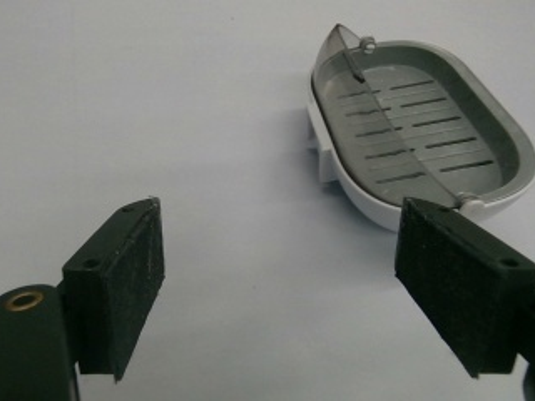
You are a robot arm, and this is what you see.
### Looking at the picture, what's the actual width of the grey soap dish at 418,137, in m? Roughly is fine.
0.11 metres

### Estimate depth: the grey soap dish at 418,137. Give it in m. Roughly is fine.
0.19 metres

